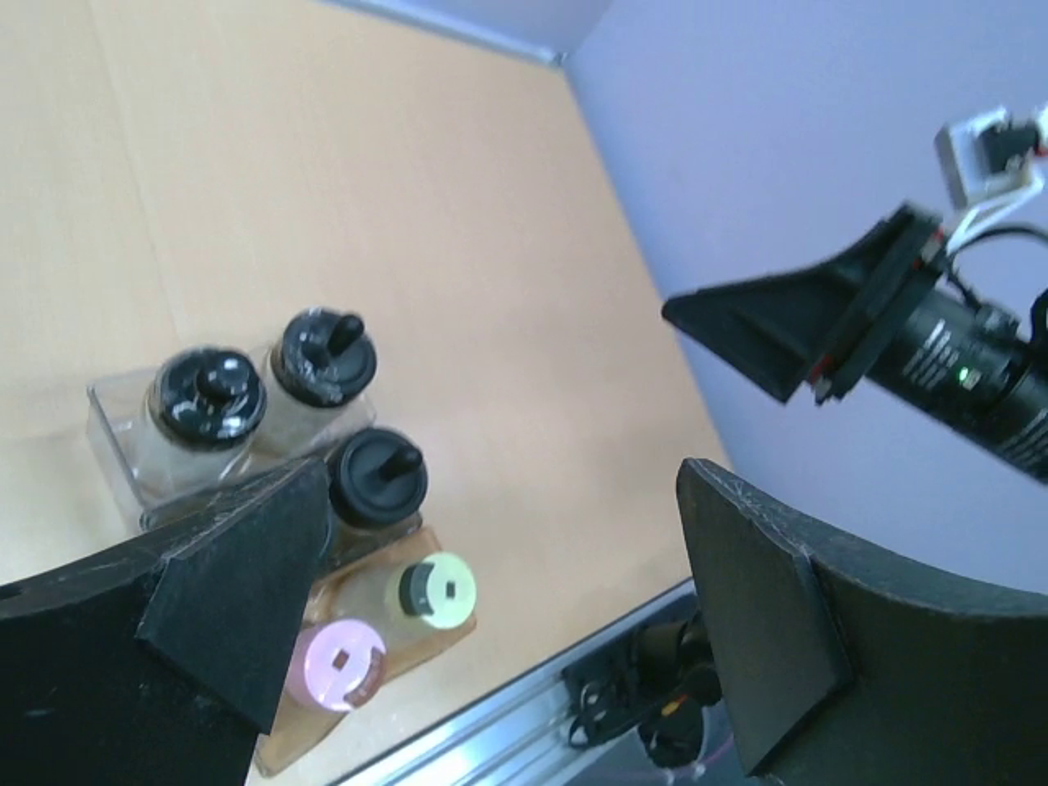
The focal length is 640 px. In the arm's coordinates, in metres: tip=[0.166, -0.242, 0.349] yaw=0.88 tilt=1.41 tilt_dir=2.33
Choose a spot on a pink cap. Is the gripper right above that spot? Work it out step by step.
Pink cap: at (336, 672)
Where the gripper would land: (192, 636)
Gap right in the image: about 0.054 m
Gap up in the image: about -0.026 m
Image right, in the arm's axes = (cos(yaw), sin(yaw)) = (cos(0.88), sin(0.88)) = (0.637, 0.771)
Image up, in the arm's axes = (-sin(yaw), cos(yaw)) = (-0.771, 0.637)
Move = gap right * image right + gap up * image up = 0.054 * (0.637, 0.771) + (-0.026) * (-0.771, 0.637) = (0.054, 0.025) m
Target = tip + move = (0.166, -0.242) + (0.054, 0.025) = (0.220, -0.217) m
Length of the move = sqrt(0.054^2 + 0.025^2) = 0.060 m
Lined up (within 0.02 m)? 0.060 >= 0.02, so no
